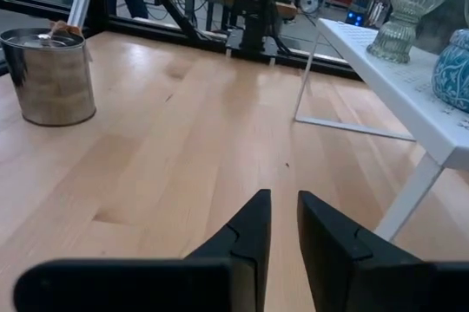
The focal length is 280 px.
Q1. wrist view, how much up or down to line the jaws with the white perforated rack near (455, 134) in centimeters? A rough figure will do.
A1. up by 2

